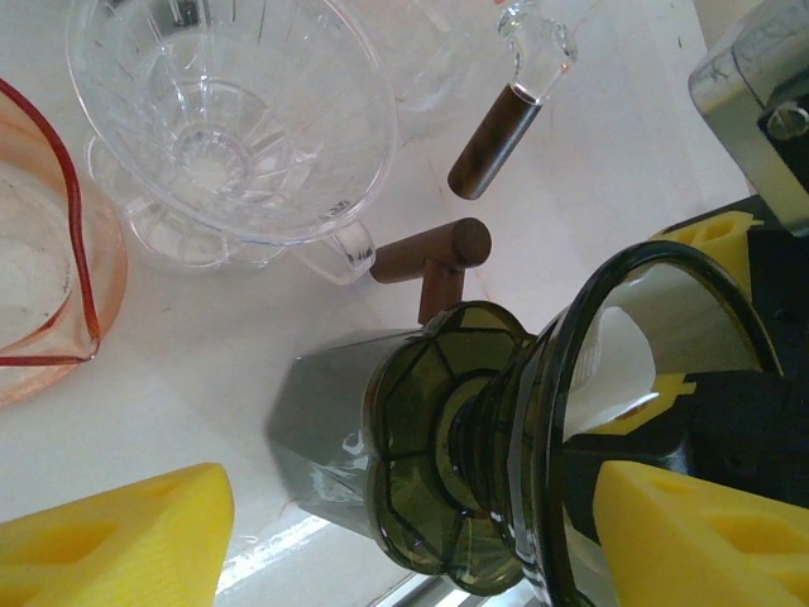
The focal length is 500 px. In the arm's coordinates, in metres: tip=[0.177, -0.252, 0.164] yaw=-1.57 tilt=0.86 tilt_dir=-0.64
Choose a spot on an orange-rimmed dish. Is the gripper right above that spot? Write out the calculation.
Orange-rimmed dish: pixel (38, 280)
Going straight down, the gripper lands at: (216, 443)
Error right in the picture: about -0.071 m
Error up in the picture: about 0.063 m
Picture right, in the arm's axes = (cos(yaw), sin(yaw)) = (cos(-1.57), sin(-1.57)) = (0.001, -1.000)
Picture up, in the arm's axes = (-sin(yaw), cos(yaw)) = (1.000, 0.001)
Move = error right * picture right + error up * picture up = -0.071 * (0.001, -1.000) + 0.063 * (1.000, 0.001) = (0.063, 0.071) m
Goal = tip + move = (0.177, -0.252) + (0.063, 0.071) = (0.240, -0.181) m
Length of the move = sqrt(0.063^2 + 0.071^2) = 0.095 m
Lined up (within 0.02 m)? 0.095 >= 0.02, so no
